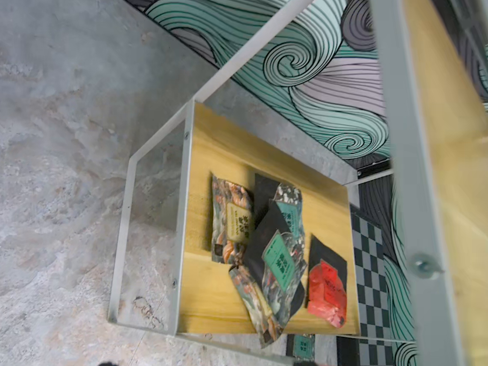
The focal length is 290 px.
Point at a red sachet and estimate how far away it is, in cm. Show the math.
Location: (327, 292)
Endpoints: (326, 319), (329, 264)
Apparent size = sqrt((329 - 326)^2 + (319 - 264)^2) = 55 px
Physical size ≈ 6.3 cm
Distance from the camera = focal length * physical size / apparent size = 290 * 6.3 / 55 = 33.2 cm
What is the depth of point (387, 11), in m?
0.13
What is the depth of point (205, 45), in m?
0.55
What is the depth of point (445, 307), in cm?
9.2
